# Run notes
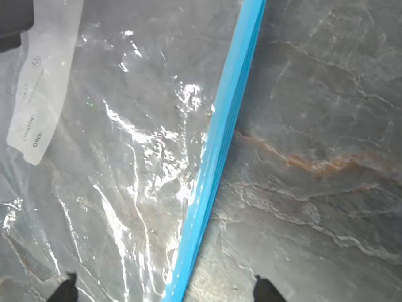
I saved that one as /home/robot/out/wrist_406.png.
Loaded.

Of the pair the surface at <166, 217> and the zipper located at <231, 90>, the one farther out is the surface at <166, 217>.
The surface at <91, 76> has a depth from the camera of 21.1 centimetres.
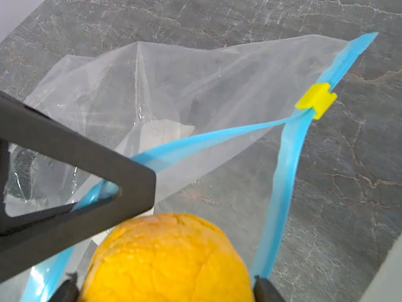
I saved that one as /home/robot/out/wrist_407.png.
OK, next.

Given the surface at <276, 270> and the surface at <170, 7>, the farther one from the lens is the surface at <170, 7>.
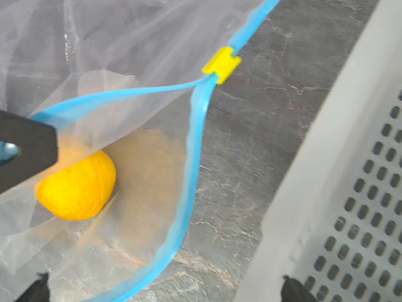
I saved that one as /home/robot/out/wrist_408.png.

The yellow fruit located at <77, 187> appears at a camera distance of 22.1 centimetres.
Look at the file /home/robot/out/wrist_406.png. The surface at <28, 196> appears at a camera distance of 22.8 centimetres.
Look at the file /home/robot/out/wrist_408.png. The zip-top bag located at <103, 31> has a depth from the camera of 30.8 centimetres.
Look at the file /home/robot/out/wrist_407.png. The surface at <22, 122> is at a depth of 8.9 centimetres.
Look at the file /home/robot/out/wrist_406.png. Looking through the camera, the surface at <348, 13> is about 16.4 centimetres away.
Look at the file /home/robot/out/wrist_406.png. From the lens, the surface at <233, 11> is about 18.2 centimetres away.
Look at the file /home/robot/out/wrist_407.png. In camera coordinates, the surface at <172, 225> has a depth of 9.2 centimetres.
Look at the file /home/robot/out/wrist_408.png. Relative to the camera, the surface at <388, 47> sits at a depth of 16.6 centimetres.
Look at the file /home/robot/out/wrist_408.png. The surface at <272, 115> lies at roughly 27.2 centimetres from the camera.
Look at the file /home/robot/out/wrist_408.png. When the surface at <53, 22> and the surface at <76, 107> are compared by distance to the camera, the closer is the surface at <76, 107>.
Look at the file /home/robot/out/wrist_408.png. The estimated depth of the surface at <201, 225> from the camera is 25.9 centimetres.
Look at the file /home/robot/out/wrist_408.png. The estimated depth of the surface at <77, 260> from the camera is 26.2 centimetres.
